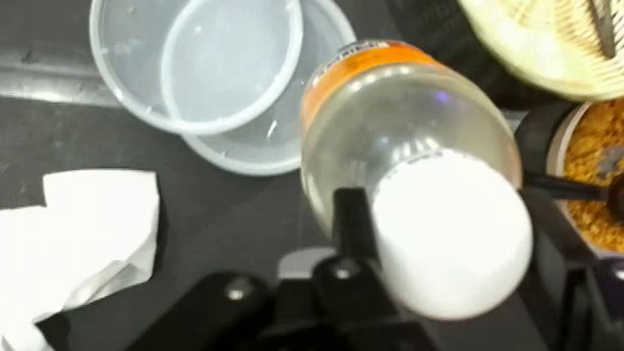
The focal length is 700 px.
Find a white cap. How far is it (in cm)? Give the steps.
Location: (454, 228)
Edge pixels: (441, 153), (467, 316)
Apparent span = sqrt((467 - 441)^2 + (316 - 153)^2) = 165 px
Physical span ≈ 3.6 cm
Depth = focal length * physical span / apparent span = 700 * 3.6 / 165 = 15.3 cm
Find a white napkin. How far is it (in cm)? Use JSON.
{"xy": [44, 259], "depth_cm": 40.5}
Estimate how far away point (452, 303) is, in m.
0.151
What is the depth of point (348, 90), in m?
0.206
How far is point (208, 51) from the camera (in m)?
0.414
